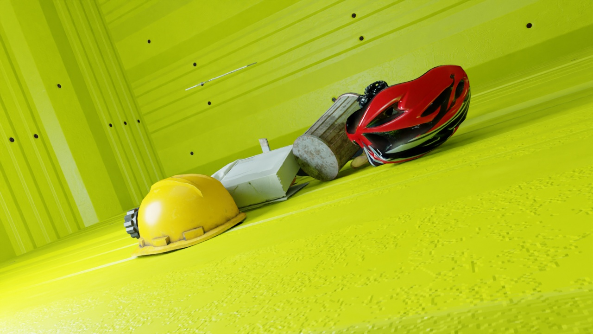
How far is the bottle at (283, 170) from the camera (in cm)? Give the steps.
Edges: (276, 149), (291, 185)
True size ~ 10.0 cm
Apparent size = sqrt((291 - 276)**2 + (185 - 149)**2) = 39 px
Focal length ~ 430 px
Distance = focal length * true size / apparent size = 430 * 10.0 / 39 = 110.3 cm
